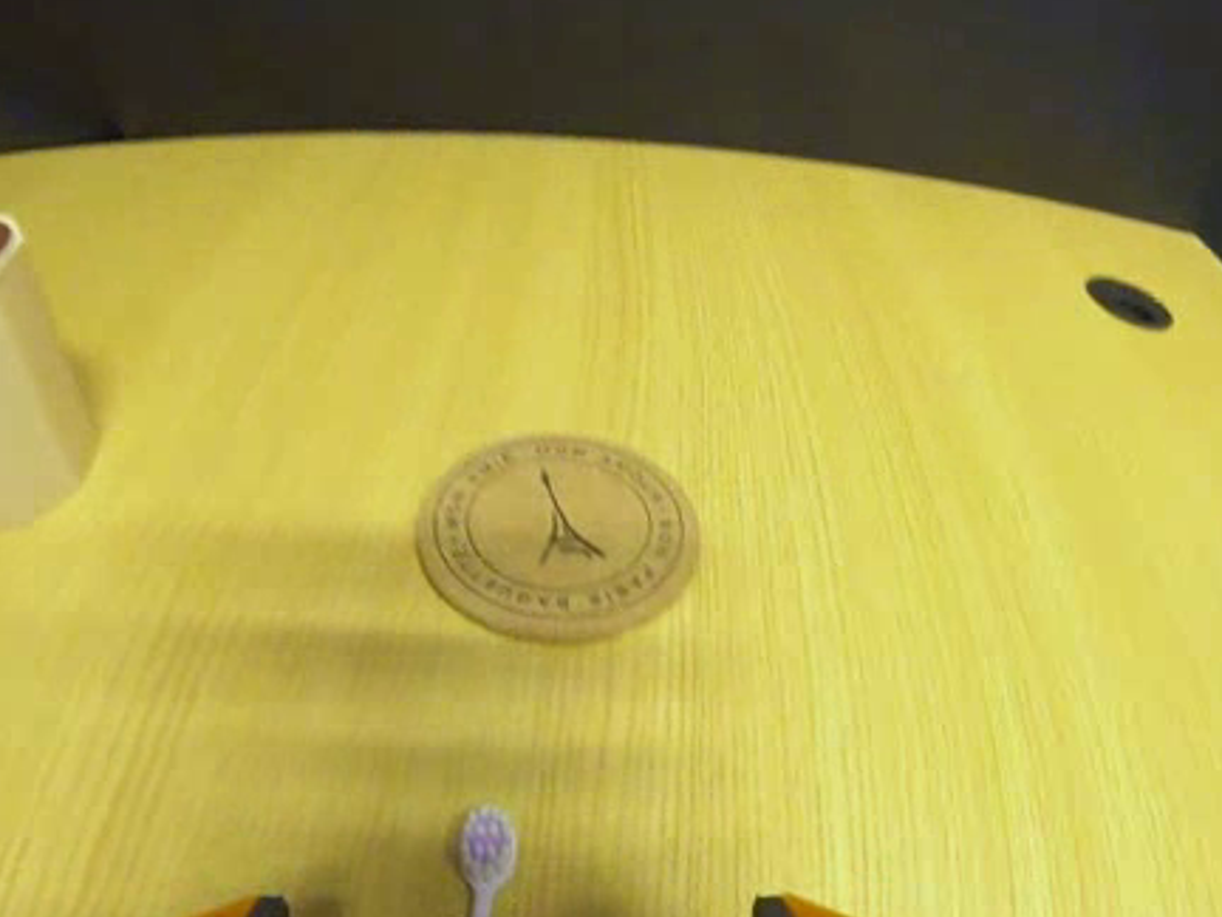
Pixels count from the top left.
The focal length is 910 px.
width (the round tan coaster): 8.9 cm
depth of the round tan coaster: 28.6 cm
